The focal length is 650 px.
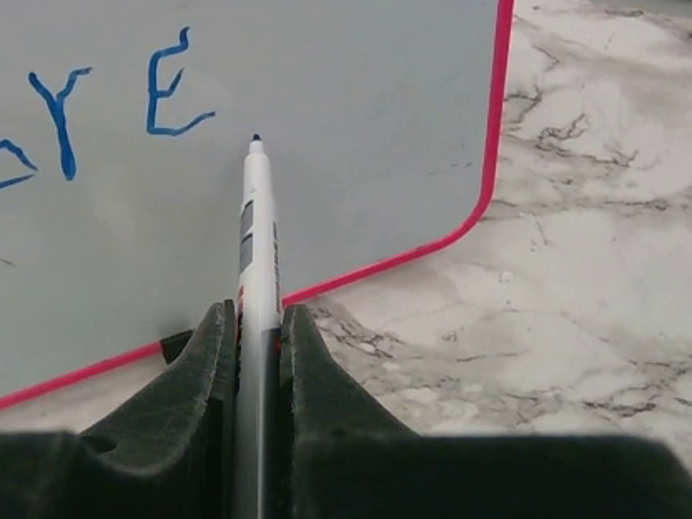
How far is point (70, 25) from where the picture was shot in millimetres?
161

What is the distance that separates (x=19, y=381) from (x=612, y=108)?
313 mm

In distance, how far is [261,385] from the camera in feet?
0.39

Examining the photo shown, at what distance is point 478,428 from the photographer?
0.909ft

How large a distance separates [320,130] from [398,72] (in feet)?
0.10

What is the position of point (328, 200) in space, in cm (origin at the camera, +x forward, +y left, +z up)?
(23.9, 0.7, 2.2)

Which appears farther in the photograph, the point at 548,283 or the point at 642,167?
the point at 642,167

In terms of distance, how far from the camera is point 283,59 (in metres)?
0.19

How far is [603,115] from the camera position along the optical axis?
34.8 centimetres

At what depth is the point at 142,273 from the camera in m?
0.23

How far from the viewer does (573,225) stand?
32.0 centimetres

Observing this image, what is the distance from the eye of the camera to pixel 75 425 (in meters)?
0.26

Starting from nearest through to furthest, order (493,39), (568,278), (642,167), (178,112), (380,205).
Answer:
(178,112) < (493,39) < (380,205) < (568,278) < (642,167)

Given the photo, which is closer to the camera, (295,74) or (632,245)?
(295,74)

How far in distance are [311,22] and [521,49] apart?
208 millimetres

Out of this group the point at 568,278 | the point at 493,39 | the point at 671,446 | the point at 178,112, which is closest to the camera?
the point at 178,112

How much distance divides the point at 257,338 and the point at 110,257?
0.11 meters

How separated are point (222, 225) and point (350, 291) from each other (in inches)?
3.40

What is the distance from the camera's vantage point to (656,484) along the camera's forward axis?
0.04 metres

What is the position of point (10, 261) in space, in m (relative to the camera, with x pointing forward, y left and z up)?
(0.201, 0.108, -0.001)

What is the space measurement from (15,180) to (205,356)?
4.27 inches

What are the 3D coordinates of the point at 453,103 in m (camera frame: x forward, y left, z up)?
(0.232, -0.038, 0.055)

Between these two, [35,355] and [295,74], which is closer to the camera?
[295,74]
